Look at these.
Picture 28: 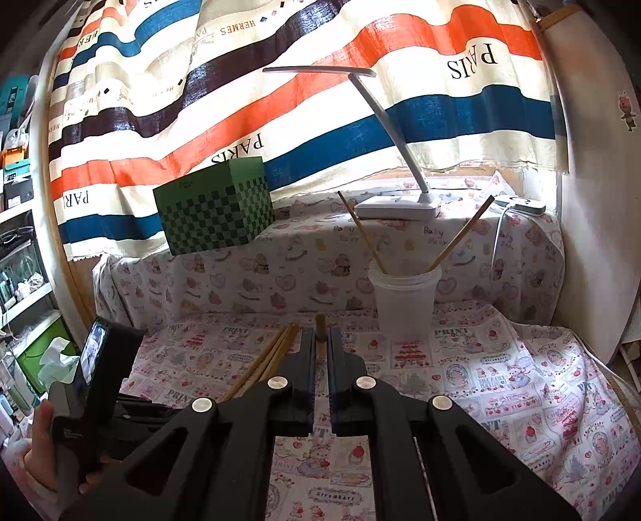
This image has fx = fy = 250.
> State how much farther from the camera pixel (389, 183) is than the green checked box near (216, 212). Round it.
3 inches
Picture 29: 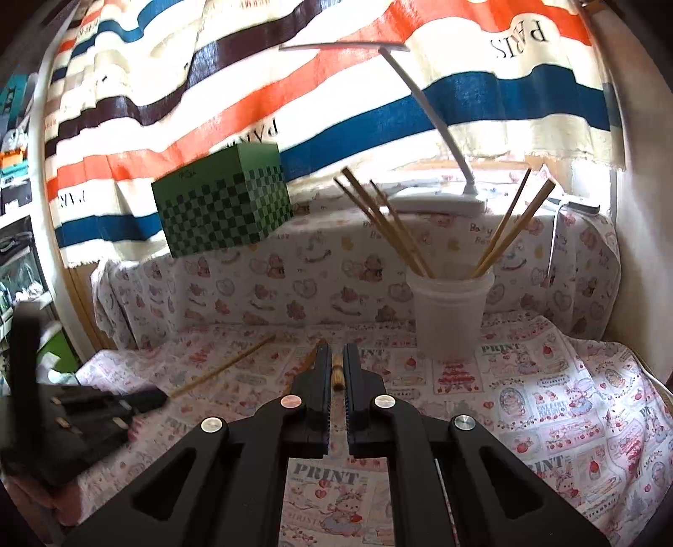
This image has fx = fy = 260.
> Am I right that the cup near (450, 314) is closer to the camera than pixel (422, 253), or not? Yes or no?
yes
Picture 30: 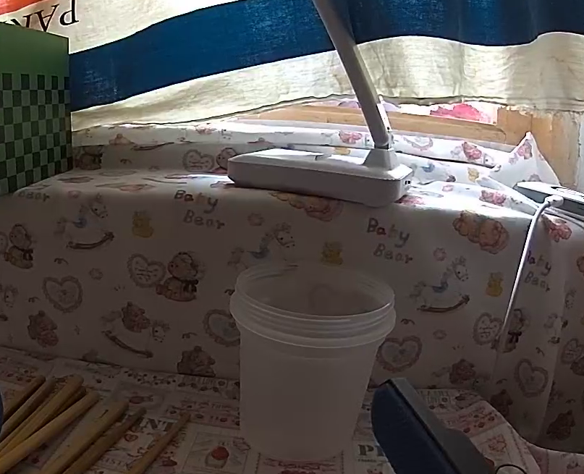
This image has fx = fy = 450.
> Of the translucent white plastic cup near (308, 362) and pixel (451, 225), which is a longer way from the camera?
pixel (451, 225)
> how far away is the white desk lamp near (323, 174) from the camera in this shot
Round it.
12 inches
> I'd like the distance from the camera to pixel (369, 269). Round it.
12 inches
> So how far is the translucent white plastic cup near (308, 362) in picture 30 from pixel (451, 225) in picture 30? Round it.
6 inches
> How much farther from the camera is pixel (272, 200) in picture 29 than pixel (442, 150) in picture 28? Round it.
3 inches
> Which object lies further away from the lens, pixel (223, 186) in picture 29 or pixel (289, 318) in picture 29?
pixel (289, 318) in picture 29
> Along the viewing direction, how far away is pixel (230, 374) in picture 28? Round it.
12 inches
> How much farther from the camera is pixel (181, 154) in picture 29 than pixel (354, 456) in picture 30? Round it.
4 inches
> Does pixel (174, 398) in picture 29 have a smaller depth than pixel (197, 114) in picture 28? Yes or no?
yes
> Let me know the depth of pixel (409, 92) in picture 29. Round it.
11 inches
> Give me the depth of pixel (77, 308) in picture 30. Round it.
12 inches
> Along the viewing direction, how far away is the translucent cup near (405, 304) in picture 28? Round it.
11 inches
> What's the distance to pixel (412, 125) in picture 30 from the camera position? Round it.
17 inches
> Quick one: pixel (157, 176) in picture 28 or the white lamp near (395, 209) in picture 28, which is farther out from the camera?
pixel (157, 176) in picture 28
